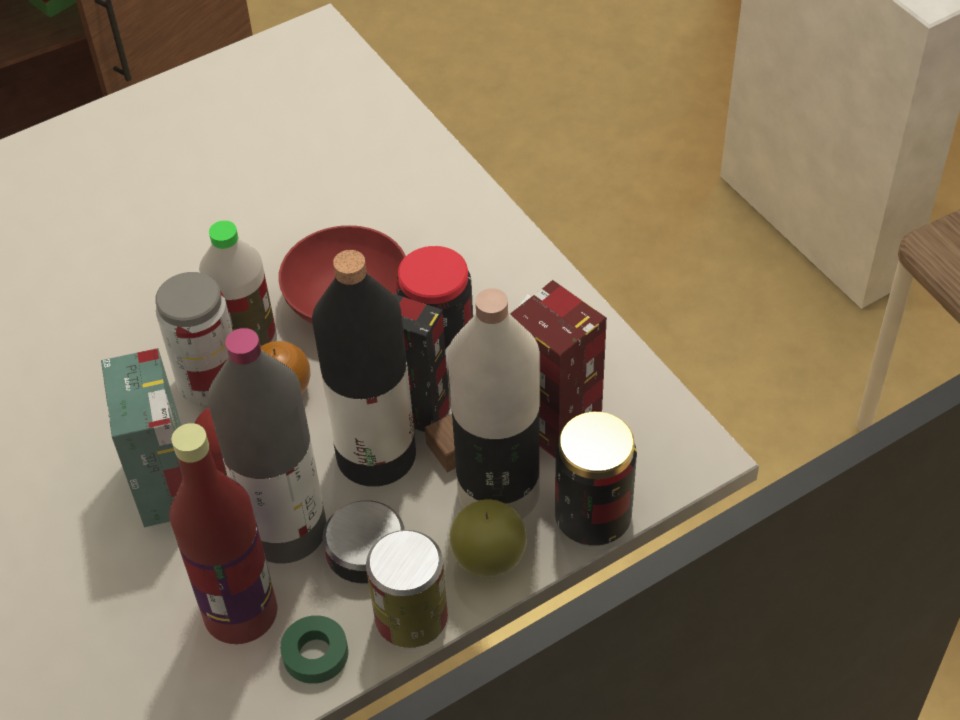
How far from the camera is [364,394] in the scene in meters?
1.569

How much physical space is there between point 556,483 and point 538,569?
0.095 meters

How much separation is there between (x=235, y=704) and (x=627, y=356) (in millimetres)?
592

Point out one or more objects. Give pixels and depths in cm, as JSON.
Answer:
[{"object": "box", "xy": [565, 357], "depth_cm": 157.8}]

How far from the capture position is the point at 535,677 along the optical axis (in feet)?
3.411

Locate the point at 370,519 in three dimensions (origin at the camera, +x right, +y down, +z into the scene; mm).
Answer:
(-113, 165, 1627)

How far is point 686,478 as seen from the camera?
1690 millimetres

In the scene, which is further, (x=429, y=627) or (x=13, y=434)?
(x=13, y=434)

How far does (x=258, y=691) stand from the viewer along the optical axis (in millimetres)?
1546

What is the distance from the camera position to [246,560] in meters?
1.481

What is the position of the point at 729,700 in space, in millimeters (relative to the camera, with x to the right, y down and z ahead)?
(204, 279, 1287)

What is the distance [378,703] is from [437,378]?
0.934m

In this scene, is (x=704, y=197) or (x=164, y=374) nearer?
(x=164, y=374)

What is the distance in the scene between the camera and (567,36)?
344.5 centimetres

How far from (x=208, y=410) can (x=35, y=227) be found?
1.431ft

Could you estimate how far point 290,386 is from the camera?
1471mm

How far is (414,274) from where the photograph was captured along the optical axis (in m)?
1.744

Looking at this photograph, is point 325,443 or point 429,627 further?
point 325,443
